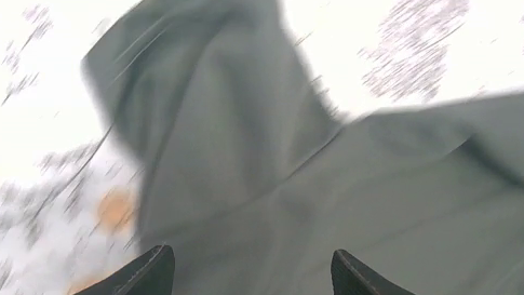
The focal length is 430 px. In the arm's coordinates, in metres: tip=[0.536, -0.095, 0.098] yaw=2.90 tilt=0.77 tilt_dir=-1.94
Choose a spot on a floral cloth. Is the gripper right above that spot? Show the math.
Floral cloth: pixel (27, 191)
Going straight down, the gripper lands at: (232, 222)
Gap right in the picture ≈ -0.105 m
Gap up in the picture ≈ 0.016 m
Picture right, in the arm's axes = (cos(yaw), sin(yaw)) = (cos(2.90), sin(2.90)) = (-0.971, 0.239)
Picture up, in the arm's axes = (-sin(yaw), cos(yaw)) = (-0.239, -0.971)
Move = gap right × picture right + gap up × picture up = -0.105 × (-0.971, 0.239) + 0.016 × (-0.239, -0.971) = (0.098, -0.041) m
New position = tip + move = (0.536, -0.095) + (0.098, -0.041) = (0.634, -0.136) m
Length of the move = √(0.098² + (-0.041)²) = 0.106 m
Lined up (within 0.02 m)? 0.106 ≥ 0.02, so no
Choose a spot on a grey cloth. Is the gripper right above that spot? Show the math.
Grey cloth: pixel (471, 201)
Going straight down, the gripper lands at: (232, 222)
Gap right in the picture ≈ 0.137 m
Gap up in the picture ≈ 0.011 m
Picture right, in the arm's axes = (cos(yaw), sin(yaw)) = (cos(2.90), sin(2.90)) = (-0.971, 0.239)
Picture up, in the arm's axes = (-sin(yaw), cos(yaw)) = (-0.239, -0.971)
Move = gap right × picture right + gap up × picture up = 0.137 × (-0.971, 0.239) + 0.011 × (-0.239, -0.971) = (-0.136, 0.022) m
New position = tip + move = (0.536, -0.095) + (-0.136, 0.022) = (0.400, -0.073) m
Length of the move = √((-0.136)² + 0.022²) = 0.138 m
Lined up (within 0.02 m)? 0.138 ≥ 0.02, so no
